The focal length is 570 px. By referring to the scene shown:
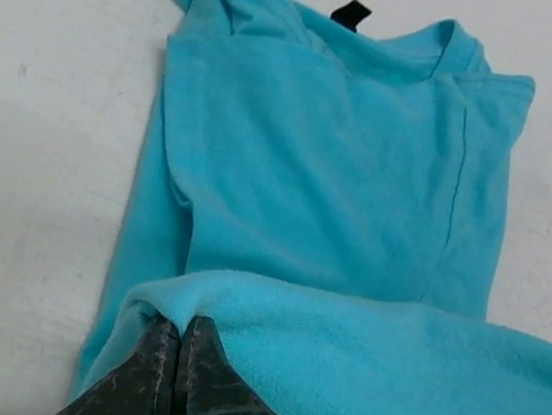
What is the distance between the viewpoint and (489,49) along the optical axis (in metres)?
0.393

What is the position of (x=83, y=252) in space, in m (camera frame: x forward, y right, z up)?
(0.247, -0.087, -0.020)

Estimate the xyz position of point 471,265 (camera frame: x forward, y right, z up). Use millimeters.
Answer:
(314, 103, -32)

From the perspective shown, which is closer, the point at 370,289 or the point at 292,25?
the point at 370,289

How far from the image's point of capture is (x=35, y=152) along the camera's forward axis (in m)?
0.253

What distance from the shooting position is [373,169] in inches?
12.13

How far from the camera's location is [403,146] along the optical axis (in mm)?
320

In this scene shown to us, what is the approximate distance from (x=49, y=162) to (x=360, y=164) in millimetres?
155

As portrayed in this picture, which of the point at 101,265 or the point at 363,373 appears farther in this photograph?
the point at 101,265

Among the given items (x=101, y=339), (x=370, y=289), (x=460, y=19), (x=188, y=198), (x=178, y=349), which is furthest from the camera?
(x=460, y=19)

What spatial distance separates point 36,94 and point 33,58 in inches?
0.75

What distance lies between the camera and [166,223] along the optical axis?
0.848 ft

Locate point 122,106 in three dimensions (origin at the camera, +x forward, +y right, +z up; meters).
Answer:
(0.278, -0.076, 0.050)

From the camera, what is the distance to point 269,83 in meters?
0.298

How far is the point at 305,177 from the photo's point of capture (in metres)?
0.286

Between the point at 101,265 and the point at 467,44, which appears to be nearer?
the point at 101,265

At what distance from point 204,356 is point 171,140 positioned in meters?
0.178

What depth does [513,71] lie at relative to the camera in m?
0.396

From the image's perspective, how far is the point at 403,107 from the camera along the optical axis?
329 mm

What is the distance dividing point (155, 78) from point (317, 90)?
0.084m

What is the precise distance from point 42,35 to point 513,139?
26.8 centimetres

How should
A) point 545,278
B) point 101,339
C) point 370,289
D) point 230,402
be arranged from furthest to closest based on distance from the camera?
point 545,278
point 370,289
point 101,339
point 230,402
